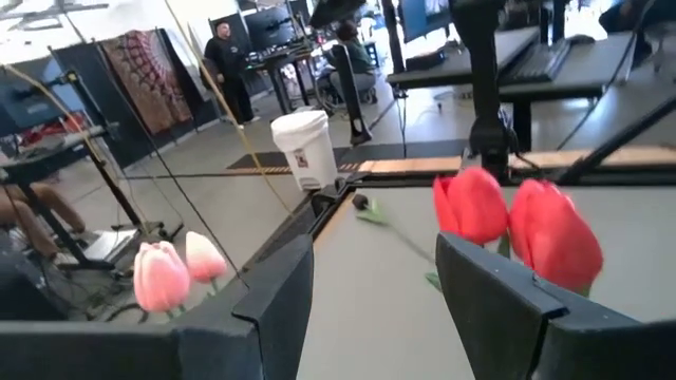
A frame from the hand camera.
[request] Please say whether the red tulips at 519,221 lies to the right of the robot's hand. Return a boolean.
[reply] true
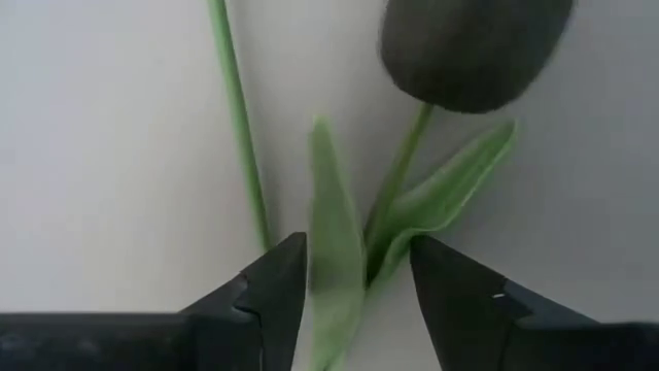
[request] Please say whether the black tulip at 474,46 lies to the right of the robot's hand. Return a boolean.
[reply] true
